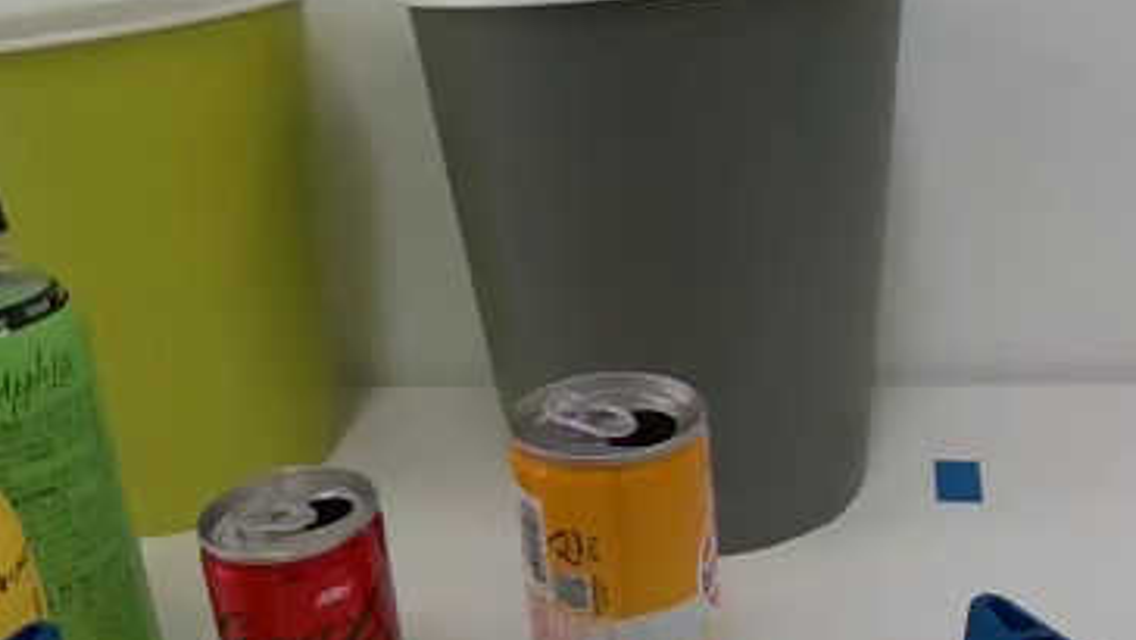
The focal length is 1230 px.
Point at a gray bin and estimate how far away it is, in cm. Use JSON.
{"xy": [678, 220], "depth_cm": 44.1}
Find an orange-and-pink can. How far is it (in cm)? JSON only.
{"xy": [625, 622], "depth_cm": 31.2}
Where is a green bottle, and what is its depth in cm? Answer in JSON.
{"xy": [29, 472], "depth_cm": 36.1}
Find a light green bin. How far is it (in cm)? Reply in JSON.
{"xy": [123, 210], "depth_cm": 50.3}
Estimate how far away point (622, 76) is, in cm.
41.7
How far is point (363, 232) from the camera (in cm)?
67.4
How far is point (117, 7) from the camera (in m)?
0.642
